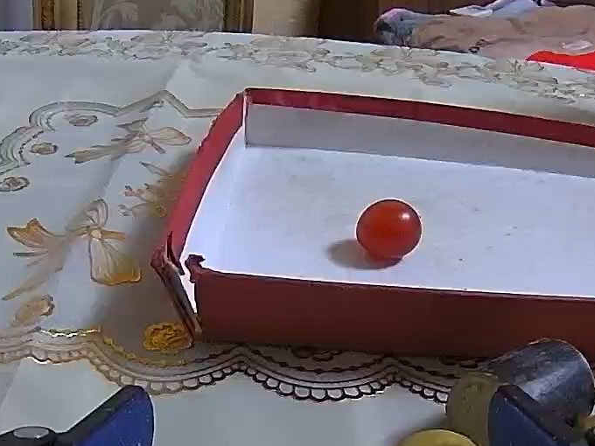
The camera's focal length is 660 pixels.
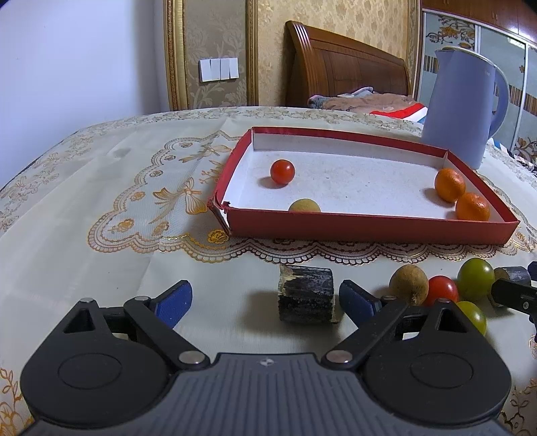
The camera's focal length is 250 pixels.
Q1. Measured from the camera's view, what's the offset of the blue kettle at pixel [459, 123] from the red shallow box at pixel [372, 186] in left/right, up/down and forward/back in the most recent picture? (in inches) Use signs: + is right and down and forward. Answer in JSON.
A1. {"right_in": 9, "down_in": -6, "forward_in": 3}

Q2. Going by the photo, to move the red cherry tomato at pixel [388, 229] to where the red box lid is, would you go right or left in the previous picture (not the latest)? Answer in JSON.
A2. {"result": "right"}

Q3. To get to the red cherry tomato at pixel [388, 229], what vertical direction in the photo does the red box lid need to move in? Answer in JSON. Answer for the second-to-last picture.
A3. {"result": "up"}

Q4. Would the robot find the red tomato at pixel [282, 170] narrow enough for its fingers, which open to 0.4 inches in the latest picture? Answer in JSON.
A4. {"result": false}

